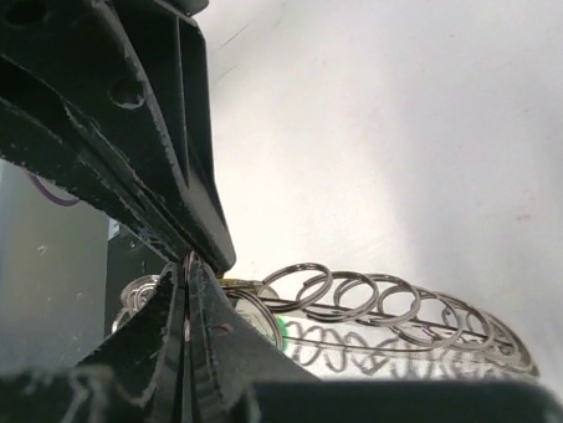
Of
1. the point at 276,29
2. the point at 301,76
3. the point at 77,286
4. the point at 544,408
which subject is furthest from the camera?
the point at 77,286

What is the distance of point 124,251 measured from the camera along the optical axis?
1.773 feet

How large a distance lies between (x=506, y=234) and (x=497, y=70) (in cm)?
10.7

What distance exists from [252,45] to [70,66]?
446 millimetres

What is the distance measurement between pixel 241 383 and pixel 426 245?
282 millimetres

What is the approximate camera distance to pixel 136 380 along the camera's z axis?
2.74 inches

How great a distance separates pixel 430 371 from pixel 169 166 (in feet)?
0.746

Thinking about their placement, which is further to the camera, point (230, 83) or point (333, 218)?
point (230, 83)

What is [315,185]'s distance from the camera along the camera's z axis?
0.411m

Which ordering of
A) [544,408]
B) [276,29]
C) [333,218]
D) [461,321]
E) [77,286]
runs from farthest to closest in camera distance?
[77,286] > [276,29] > [333,218] > [461,321] > [544,408]

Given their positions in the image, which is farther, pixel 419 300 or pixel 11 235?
pixel 11 235

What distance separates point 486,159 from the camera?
1.098 ft

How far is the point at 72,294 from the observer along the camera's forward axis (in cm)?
57.9

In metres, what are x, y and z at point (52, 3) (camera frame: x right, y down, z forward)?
(-0.038, -0.035, 0.084)

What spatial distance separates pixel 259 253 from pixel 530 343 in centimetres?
19.7

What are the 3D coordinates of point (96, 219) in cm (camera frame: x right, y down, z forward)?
(-21.7, 1.0, 60.3)

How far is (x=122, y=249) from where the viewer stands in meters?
0.545

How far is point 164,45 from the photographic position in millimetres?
147

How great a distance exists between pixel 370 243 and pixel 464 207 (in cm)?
6.1

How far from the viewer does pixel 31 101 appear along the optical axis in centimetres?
10.6

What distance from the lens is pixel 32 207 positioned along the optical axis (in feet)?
2.410

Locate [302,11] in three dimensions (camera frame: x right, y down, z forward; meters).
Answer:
(0.017, -0.181, 0.494)
